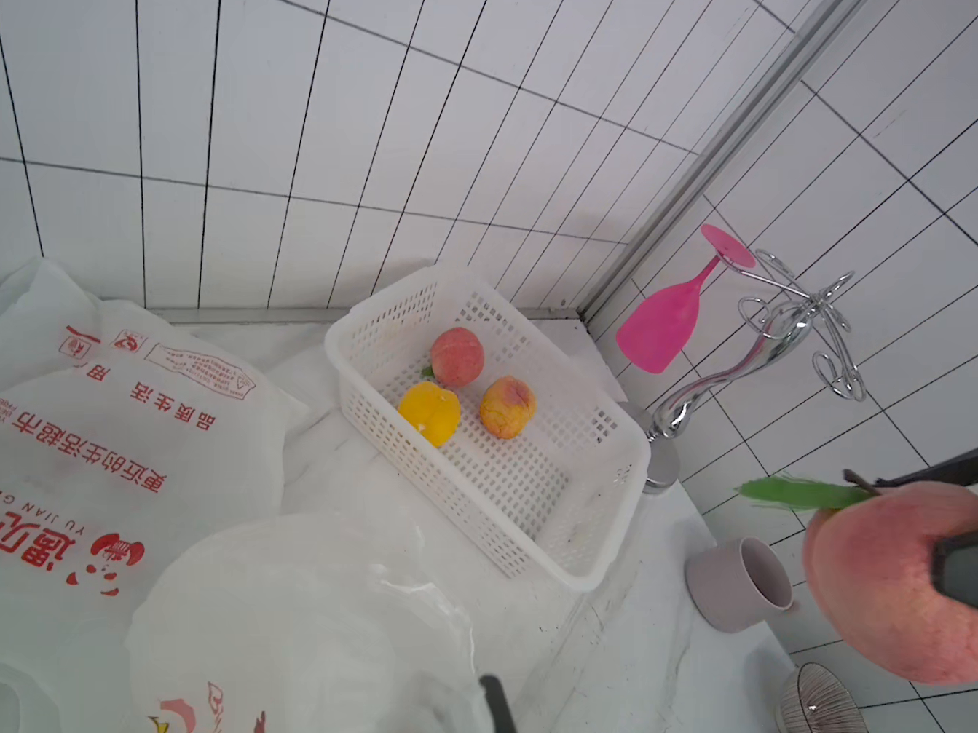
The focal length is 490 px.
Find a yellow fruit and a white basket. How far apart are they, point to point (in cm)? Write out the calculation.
Yellow fruit: at (430, 407), depth ≈ 53.5 cm
White basket: at (542, 493), depth ≈ 62.8 cm
Offset in the image plane ≈ 17.0 cm
Depth offset = 62.8 − 53.5 = 9.3 cm
Straight-line distance = √(offset in the image plane² + depth offset²) = √(17.0² + 9.3²) = 19.4 cm
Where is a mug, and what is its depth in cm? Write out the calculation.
Pixel: (736, 577)
Opposite edges: (694, 603), (782, 565)
Size in the image = √((782 − 694)² + (603 − 565)²) = 96 px
Real size ≈ 12.1 cm
Distance = focal length × real size ÷ size in the image = 490 × 12.1 ÷ 96 = 61.8 cm
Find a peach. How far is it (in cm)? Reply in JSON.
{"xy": [936, 641], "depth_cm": 17.3}
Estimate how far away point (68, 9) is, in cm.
32.8
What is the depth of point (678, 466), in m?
0.762
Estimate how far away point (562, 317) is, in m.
0.907
